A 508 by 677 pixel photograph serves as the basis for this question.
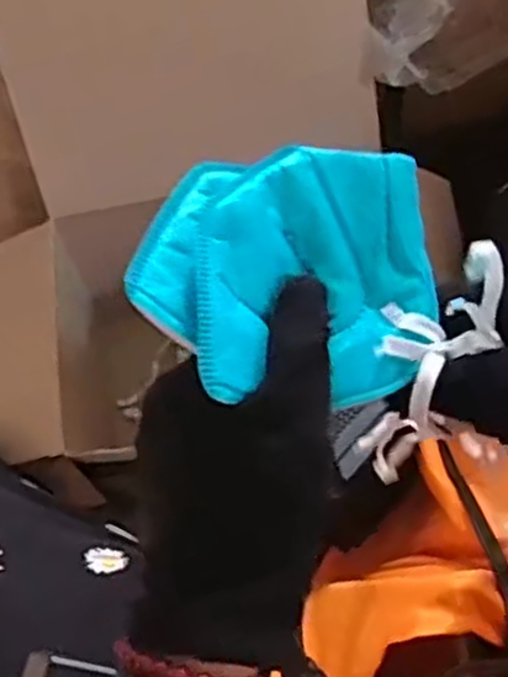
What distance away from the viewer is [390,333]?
1.128ft

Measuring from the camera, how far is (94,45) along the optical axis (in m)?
0.60

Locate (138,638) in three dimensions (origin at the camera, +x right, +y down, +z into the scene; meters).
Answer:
(-0.043, 0.111, 0.323)

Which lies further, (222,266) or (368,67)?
(368,67)

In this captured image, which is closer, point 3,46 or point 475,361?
point 475,361

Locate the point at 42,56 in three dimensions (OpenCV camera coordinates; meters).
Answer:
(-0.145, -0.194, 0.591)

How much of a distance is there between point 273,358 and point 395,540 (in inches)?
10.08

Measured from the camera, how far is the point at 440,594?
42.1 cm

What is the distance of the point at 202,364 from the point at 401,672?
7.87 inches

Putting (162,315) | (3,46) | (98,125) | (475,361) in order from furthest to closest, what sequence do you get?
(98,125), (3,46), (475,361), (162,315)

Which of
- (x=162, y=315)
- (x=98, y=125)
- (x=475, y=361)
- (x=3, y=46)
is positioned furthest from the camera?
(x=98, y=125)

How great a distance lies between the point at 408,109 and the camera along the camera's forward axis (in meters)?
0.72

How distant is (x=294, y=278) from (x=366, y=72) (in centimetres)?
33.1

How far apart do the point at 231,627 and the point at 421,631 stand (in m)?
0.14

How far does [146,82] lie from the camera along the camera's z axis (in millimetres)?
628

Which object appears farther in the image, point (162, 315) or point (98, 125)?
point (98, 125)

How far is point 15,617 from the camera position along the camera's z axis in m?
0.48

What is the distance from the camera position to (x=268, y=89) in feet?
2.10

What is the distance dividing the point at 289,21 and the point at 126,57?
119 millimetres

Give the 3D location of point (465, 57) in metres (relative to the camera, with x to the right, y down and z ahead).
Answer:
(0.161, -0.215, 0.645)

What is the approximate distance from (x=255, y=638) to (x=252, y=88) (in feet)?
1.45

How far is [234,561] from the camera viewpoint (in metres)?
0.31

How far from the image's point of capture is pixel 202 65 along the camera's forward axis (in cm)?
63.1
